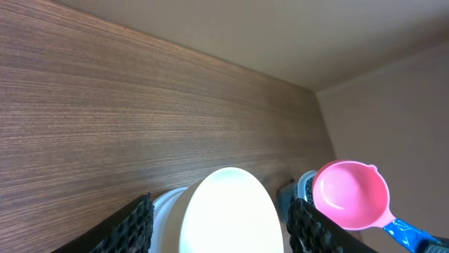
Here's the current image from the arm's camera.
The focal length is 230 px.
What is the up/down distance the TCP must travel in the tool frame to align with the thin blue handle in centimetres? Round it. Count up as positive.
-13

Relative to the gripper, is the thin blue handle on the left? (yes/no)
No

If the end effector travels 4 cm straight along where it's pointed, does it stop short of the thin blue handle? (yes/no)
Yes

